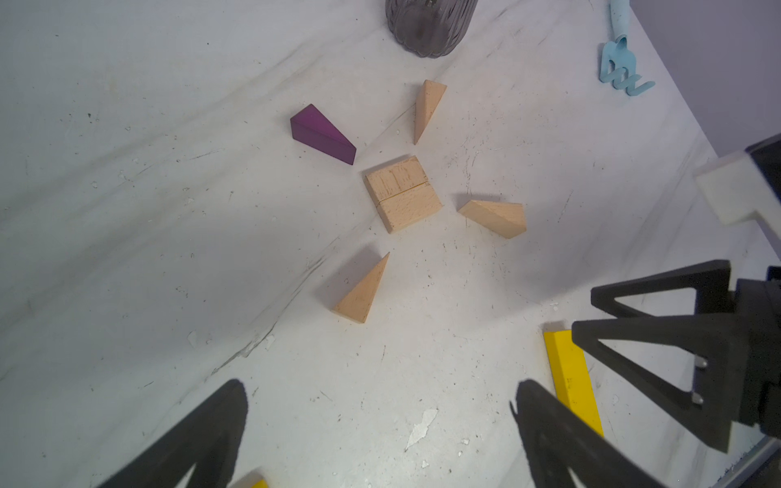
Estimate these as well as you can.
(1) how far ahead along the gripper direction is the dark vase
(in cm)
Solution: Approximately 34.0 cm.
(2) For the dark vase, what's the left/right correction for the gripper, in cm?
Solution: 5.1 cm right.
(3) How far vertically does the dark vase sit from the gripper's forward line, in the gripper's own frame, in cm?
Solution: 15.7 cm up.
